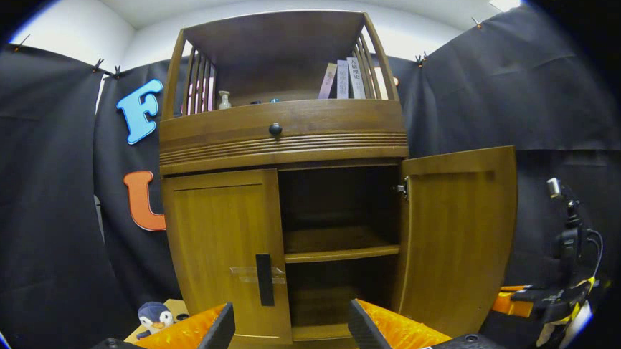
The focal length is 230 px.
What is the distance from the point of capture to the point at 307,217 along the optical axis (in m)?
0.76

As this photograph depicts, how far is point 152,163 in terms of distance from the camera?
2.639 feet

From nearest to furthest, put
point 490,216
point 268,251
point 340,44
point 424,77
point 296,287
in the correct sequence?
1. point 490,216
2. point 268,251
3. point 340,44
4. point 296,287
5. point 424,77

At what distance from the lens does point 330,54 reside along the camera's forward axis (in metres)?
0.73

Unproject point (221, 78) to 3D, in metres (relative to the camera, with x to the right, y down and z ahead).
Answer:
(-0.333, -0.440, 0.783)

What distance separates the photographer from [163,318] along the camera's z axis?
368 millimetres

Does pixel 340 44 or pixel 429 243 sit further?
pixel 340 44

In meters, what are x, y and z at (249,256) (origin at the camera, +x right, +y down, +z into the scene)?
(-0.125, 0.191, 0.431)

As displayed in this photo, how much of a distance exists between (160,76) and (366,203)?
1.11 metres

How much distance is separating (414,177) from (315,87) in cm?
57.2

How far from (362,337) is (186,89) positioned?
710 mm

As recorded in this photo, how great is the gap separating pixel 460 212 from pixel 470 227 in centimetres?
3.2

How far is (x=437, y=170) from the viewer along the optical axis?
0.34 meters

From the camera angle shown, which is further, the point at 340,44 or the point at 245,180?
the point at 340,44

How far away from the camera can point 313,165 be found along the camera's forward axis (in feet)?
1.46

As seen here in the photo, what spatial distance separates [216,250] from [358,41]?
31.76 inches

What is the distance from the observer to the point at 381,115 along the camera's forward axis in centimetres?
45.0

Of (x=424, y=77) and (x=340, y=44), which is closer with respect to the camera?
(x=340, y=44)

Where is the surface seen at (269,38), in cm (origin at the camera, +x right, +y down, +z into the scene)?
(-11.9, -51.4, 62.1)

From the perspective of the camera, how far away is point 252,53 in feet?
2.28

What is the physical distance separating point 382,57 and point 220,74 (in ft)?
2.01

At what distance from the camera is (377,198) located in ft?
1.99

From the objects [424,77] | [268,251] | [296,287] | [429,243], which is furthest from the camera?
[424,77]
